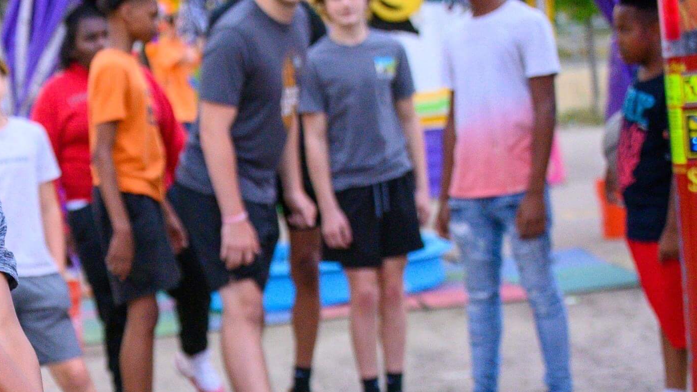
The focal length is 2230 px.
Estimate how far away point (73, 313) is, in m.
11.367
